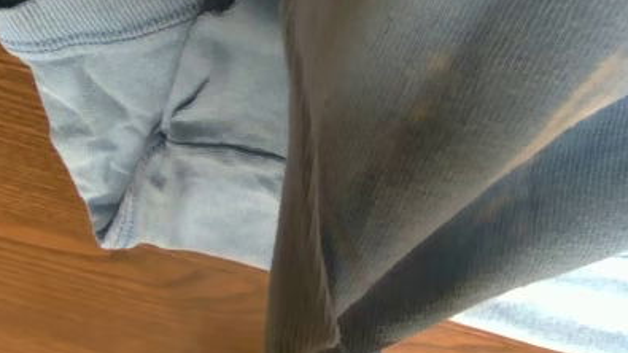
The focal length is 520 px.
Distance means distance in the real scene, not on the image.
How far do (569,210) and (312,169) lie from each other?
6.1 cm

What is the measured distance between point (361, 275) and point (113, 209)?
5.22 inches

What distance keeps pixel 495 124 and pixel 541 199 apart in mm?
32

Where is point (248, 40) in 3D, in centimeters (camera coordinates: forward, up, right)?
(14.6, 3.8, -1.9)

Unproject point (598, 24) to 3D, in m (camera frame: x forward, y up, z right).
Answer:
(0.089, 0.025, 0.046)

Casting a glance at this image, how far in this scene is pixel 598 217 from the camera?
116mm

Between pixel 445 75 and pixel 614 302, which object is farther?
pixel 614 302

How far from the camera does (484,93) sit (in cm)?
9.3

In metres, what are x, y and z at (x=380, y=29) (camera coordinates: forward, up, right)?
(0.089, 0.025, 0.011)

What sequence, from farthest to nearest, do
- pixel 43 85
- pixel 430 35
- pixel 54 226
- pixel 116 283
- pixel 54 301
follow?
pixel 54 301, pixel 116 283, pixel 54 226, pixel 43 85, pixel 430 35

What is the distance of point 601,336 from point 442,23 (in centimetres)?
18.0

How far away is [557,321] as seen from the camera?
21.1 cm

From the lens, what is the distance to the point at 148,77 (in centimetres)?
16.2

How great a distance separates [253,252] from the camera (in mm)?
211

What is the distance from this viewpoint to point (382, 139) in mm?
96

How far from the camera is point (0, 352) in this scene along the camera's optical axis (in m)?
0.35

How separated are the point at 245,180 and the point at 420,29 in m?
0.11

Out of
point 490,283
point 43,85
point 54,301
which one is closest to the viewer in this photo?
point 490,283

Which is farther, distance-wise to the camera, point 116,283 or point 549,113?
point 116,283

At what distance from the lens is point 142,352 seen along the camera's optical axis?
304mm

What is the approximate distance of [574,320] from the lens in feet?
0.69
